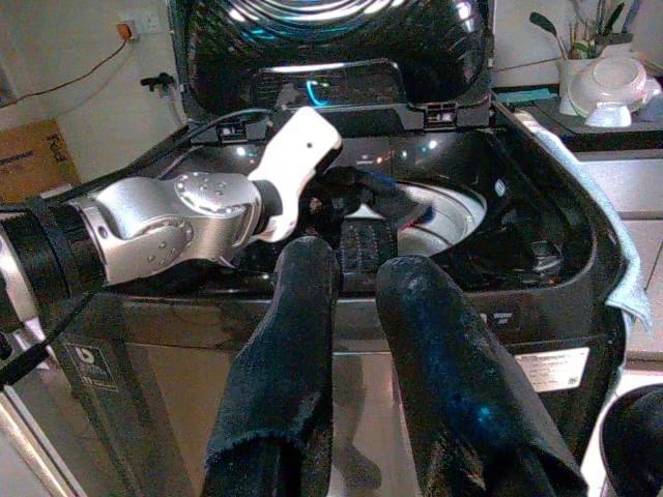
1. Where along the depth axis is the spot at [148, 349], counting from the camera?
I'd say 40.4 cm.
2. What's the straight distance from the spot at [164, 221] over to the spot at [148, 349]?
I'd say 19.9 cm.
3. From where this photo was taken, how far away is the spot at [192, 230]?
Its depth is about 27.9 cm.
